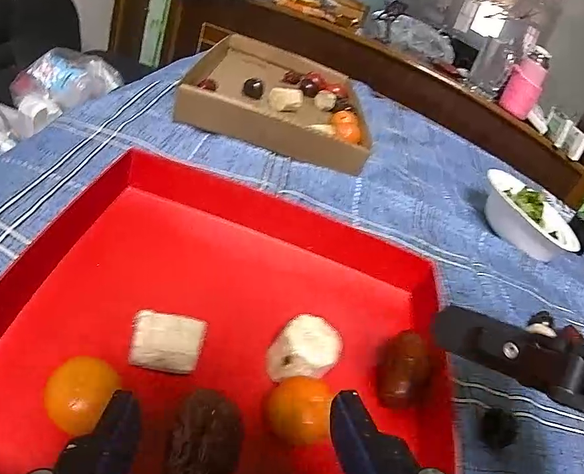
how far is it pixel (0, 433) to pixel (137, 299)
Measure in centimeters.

That's roughly 10.5 centimeters.

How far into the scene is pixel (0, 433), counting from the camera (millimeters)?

Around 127 millimeters.

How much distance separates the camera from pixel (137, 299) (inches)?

8.4 inches from the camera.

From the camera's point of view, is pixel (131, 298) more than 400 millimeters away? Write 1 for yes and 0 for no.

0

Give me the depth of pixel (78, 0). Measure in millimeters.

1115 millimeters.

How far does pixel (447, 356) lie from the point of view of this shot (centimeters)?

I'd say 21.6 centimeters.

